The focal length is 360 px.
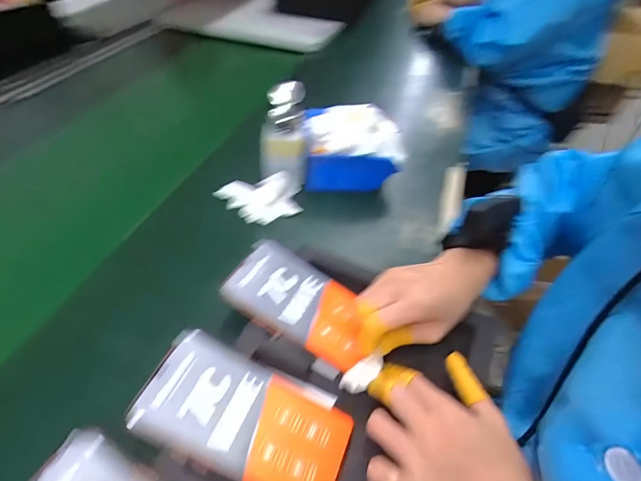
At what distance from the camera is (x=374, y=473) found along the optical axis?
0.25 meters

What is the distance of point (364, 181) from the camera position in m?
0.51

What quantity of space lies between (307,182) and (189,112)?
619 millimetres

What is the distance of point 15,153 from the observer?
858 mm

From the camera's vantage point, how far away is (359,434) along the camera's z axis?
12.39 inches

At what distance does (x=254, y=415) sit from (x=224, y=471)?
0.136 ft

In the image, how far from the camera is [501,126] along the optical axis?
3.023 feet

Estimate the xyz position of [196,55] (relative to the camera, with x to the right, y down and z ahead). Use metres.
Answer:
(-0.307, -0.457, 0.898)

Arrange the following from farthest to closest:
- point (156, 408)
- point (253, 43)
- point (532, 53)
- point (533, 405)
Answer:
1. point (253, 43)
2. point (532, 53)
3. point (533, 405)
4. point (156, 408)

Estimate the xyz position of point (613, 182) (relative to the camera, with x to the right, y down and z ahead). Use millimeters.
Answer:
(253, -50, 313)

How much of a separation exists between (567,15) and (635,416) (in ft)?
2.67

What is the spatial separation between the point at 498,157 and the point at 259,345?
2.942 feet

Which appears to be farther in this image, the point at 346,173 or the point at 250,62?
the point at 250,62

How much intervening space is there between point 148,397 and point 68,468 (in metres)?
0.06

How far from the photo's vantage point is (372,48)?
900 mm

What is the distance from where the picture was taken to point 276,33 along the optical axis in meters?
0.86

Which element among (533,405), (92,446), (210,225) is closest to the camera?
(92,446)

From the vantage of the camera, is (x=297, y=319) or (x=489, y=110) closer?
(x=297, y=319)

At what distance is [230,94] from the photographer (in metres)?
0.94

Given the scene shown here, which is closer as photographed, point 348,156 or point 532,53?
point 348,156

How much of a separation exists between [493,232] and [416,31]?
79.4 centimetres

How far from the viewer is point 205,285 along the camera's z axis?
15.96 inches

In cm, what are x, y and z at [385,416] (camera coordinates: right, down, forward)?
(4.9, 13.3, 27.4)
